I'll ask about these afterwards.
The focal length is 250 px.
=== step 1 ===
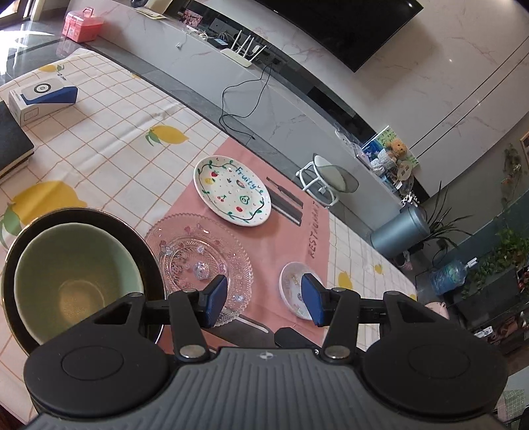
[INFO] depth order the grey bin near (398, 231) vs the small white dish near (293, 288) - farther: grey bin
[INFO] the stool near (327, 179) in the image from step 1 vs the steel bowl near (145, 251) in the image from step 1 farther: stool
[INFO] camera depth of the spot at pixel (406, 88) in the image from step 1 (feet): 4
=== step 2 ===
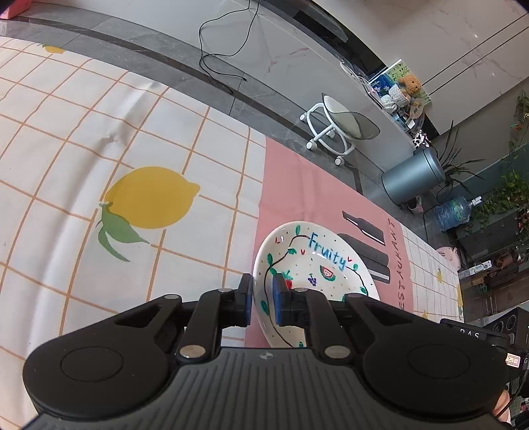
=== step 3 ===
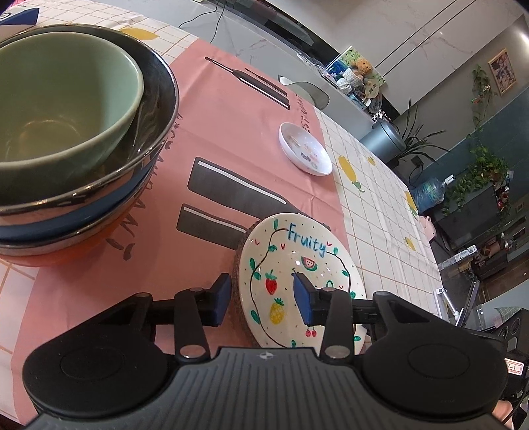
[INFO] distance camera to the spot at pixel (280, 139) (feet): 1
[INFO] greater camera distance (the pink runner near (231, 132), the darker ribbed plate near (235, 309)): pink runner
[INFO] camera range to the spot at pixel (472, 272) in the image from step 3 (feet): 10
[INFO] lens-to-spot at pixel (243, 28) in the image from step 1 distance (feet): 4
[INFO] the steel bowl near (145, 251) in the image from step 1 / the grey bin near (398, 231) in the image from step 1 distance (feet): 5
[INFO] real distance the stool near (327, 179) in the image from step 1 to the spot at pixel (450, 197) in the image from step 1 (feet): 4
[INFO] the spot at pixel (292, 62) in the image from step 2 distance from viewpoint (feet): 3
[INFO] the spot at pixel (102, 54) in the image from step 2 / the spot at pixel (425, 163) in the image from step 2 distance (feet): 6
